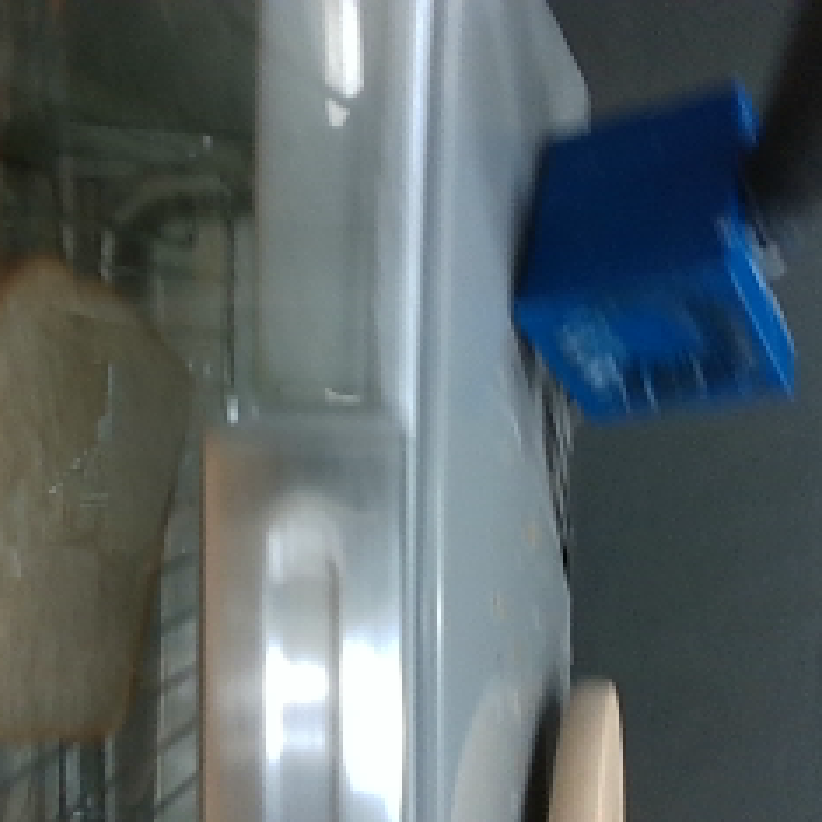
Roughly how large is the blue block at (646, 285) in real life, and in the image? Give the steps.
Physical size: about 6.0 cm
Opposite edges: (619, 118), (666, 408)
Apparent size = sqrt((666 - 619)^2 + (408 - 118)^2) = 294 px
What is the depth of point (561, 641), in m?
0.295
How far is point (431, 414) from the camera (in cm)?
15.8
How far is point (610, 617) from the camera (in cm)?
46.1
